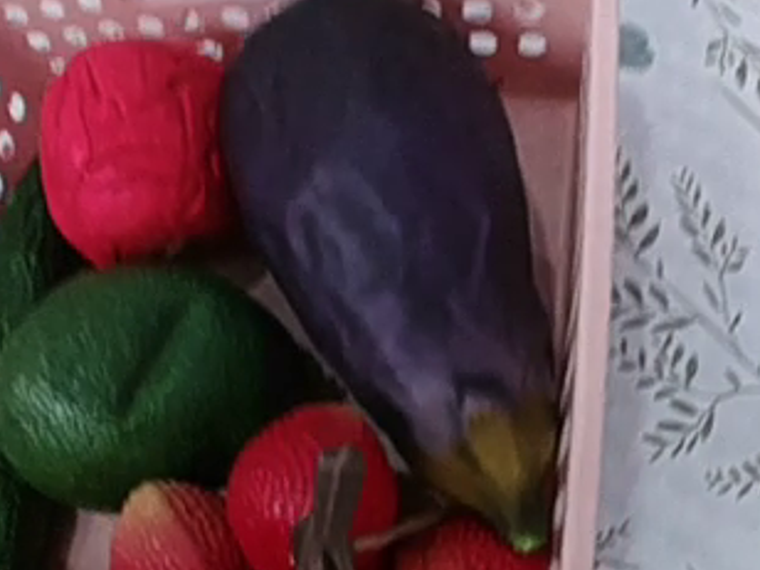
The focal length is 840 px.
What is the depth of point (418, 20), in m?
0.191
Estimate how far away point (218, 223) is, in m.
0.220
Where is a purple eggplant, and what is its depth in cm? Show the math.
Location: (368, 139)
Endpoints: (298, 313), (529, 235)
Apparent size = √((529 − 298)² + (313 − 235)²) = 244 px
Actual size ≈ 5.6 cm
Distance = focal length × actual size ÷ apparent size = 840 × 5.6 ÷ 244 = 19.3 cm
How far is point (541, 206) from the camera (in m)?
0.243
